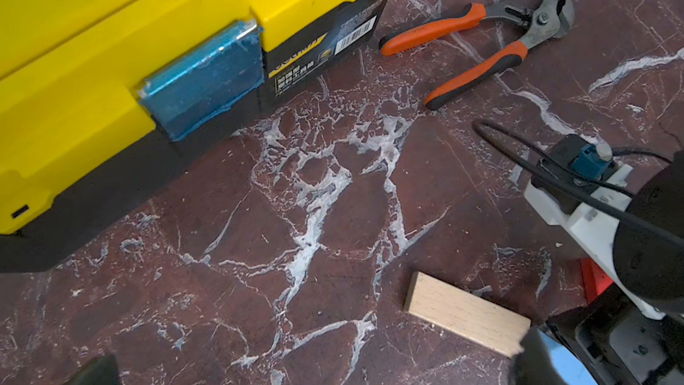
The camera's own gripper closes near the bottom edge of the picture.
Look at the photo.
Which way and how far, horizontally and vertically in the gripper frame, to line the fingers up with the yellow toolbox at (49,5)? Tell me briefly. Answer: It's 10.9 centimeters left and 6.1 centimeters up.
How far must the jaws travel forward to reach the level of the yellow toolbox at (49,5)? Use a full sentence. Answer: The along-axis distance from the fingertips to the yellow toolbox at (49,5) works out to 11.1 centimeters.
